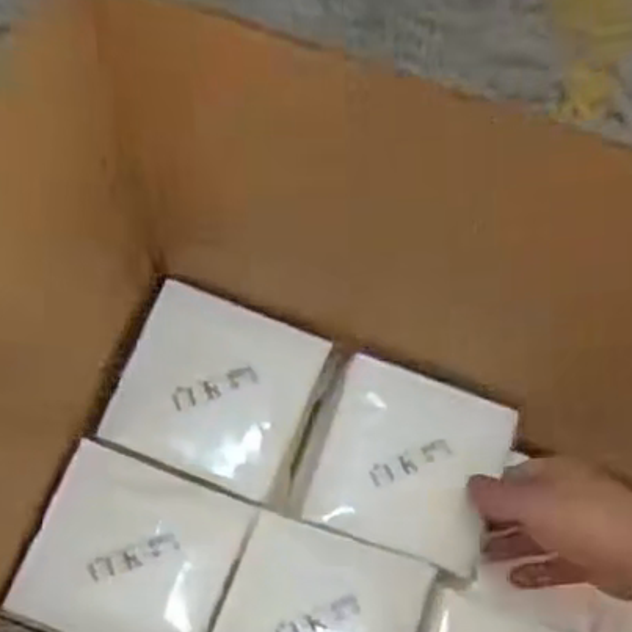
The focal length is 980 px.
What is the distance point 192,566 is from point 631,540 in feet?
0.854

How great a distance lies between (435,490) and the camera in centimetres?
61.1

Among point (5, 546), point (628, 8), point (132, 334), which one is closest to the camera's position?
point (5, 546)

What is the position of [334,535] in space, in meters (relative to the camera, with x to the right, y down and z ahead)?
(0.012, 0.139, 0.603)

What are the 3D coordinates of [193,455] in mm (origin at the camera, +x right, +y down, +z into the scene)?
(-77, 88, 609)

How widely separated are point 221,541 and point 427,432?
14.9 cm

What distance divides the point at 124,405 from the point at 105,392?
0.015m

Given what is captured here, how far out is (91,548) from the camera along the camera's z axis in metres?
0.580

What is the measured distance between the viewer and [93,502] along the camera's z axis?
0.589 meters

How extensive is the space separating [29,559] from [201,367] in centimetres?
15.9

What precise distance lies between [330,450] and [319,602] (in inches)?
3.83

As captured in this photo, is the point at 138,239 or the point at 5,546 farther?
the point at 138,239

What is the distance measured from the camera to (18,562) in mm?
574

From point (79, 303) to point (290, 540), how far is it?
20.0 cm

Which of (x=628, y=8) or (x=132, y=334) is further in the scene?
(x=628, y=8)

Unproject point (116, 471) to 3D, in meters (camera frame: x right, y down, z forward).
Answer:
(-0.123, 0.097, 0.598)

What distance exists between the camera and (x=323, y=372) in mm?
642

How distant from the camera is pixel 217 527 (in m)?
0.597

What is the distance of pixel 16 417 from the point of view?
1.967 ft

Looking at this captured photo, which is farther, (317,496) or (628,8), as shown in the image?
(628,8)

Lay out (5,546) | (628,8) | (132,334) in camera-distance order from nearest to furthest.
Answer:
(5,546), (132,334), (628,8)

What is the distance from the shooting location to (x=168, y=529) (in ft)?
1.938

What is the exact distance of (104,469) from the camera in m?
0.597
